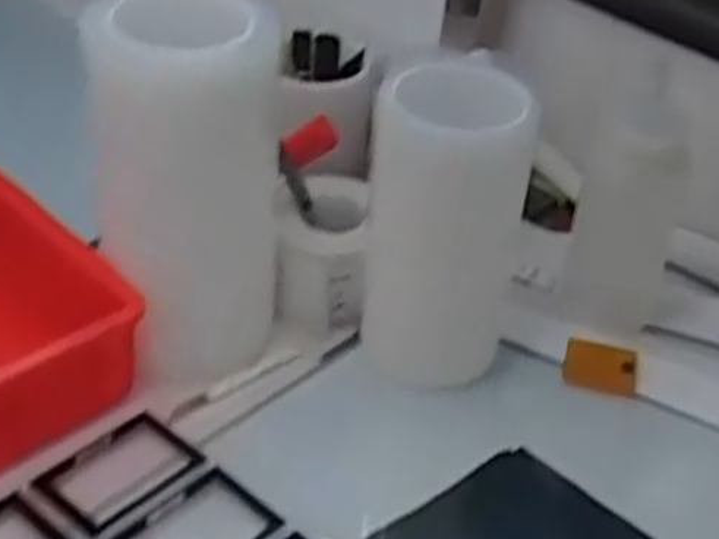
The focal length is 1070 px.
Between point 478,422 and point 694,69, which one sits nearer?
point 478,422

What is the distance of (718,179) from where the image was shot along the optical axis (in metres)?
0.77

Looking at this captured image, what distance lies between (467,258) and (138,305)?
9.16 inches

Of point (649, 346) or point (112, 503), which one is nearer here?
point (112, 503)

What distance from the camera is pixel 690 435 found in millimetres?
712

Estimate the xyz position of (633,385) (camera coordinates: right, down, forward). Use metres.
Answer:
(0.190, 0.081, 0.733)

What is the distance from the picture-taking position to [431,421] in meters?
0.72

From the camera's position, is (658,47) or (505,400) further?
(658,47)

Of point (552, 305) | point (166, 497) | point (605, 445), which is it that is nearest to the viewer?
point (166, 497)

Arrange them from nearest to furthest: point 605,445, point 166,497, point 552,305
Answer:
point 166,497 < point 605,445 < point 552,305

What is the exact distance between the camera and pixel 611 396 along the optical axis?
2.408 feet

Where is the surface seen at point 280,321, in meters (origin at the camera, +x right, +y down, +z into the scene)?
(-0.057, 0.037, 0.777)

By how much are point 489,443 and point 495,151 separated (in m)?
0.20

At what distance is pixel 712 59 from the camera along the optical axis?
77.9 cm

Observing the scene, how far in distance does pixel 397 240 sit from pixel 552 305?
0.14 m

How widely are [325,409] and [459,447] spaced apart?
0.10 m

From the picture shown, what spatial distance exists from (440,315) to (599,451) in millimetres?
148

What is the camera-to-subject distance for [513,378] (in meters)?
0.74

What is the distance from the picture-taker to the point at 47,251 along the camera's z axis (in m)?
0.71

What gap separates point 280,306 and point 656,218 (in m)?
0.28

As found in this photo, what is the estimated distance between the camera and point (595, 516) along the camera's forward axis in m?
0.65

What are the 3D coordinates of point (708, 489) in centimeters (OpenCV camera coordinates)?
(23.4, 14.8, 71.0)

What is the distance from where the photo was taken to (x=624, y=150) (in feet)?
2.37
